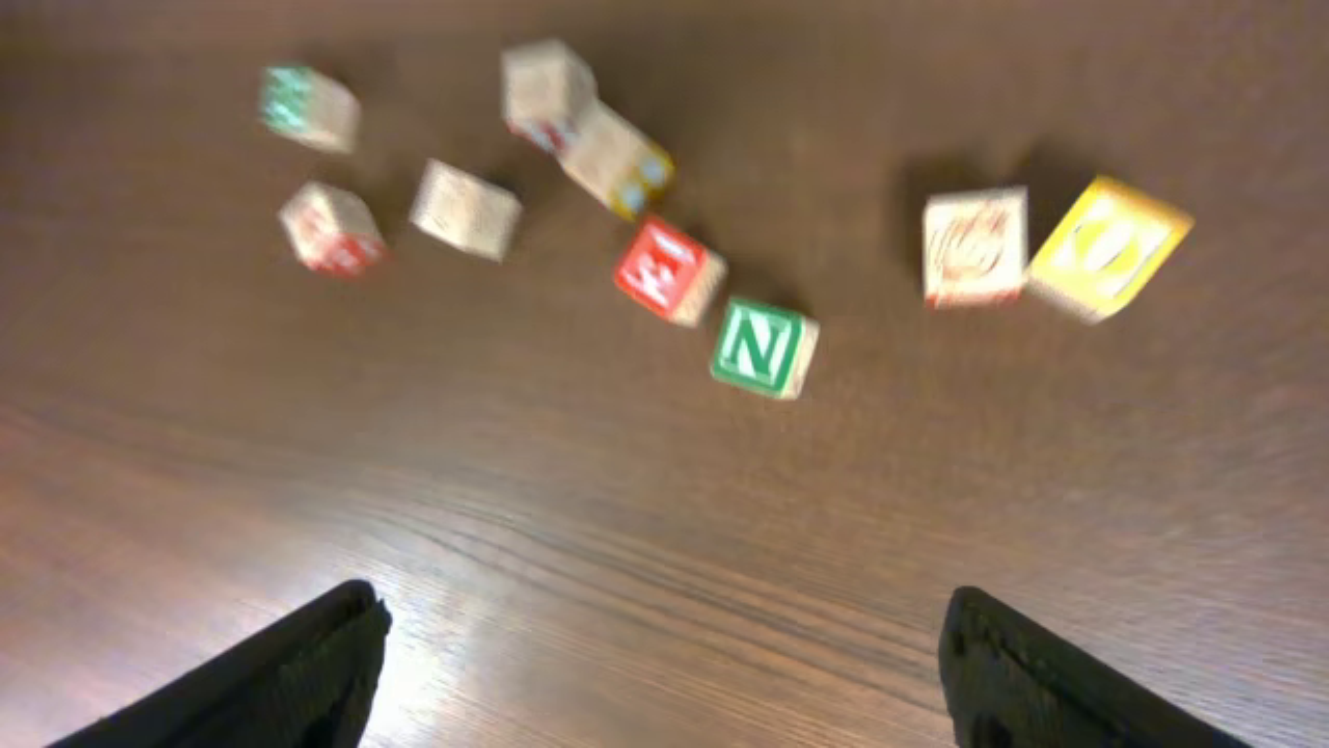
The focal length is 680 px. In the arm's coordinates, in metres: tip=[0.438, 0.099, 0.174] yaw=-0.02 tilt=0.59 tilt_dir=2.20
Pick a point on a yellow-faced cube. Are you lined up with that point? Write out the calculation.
Yellow-faced cube: pixel (1118, 231)
Spot straight below the gripper: (837, 475)
Offset right in the picture ≈ 0.088 m
Offset up in the picture ≈ 0.082 m
Picture right, in the arm's axes = (cos(yaw), sin(yaw)) = (cos(-0.02), sin(-0.02)) = (1.000, -0.020)
Picture up, in the arm's axes = (-sin(yaw), cos(yaw)) = (0.020, 1.000)
Move = offset right × picture right + offset up × picture up = 0.088 × (1.000, -0.020) + 0.082 × (0.020, 1.000) = (0.090, 0.080) m
Target = tip + move = (0.438, 0.099) + (0.090, 0.080) = (0.528, 0.179) m
Length of the move = √(0.090² + 0.080²) = 0.120 m
Lined up (within 0.02 m)? 0.120 ≥ 0.02, so no
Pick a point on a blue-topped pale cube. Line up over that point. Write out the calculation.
Blue-topped pale cube: pixel (312, 107)
Spot straight below the gripper: (837, 475)
Offset right in the picture ≈ -0.266 m
Offset up in the picture ≈ 0.181 m
Picture right, in the arm's axes = (cos(yaw), sin(yaw)) = (cos(-0.02), sin(-0.02)) = (1.000, -0.020)
Picture up, in the arm's axes = (-sin(yaw), cos(yaw)) = (0.020, 1.000)
Move = offset right × picture right + offset up × picture up = -0.266 × (1.000, -0.020) + 0.181 × (0.020, 1.000) = (-0.262, 0.186) m
Target = tip + move = (0.438, 0.099) + (-0.262, 0.186) = (0.176, 0.285) m
Length of the move = √((-0.262)² + 0.186²) = 0.321 m
Lined up already (within 0.02 m)? 0.321 ≥ 0.02, so no
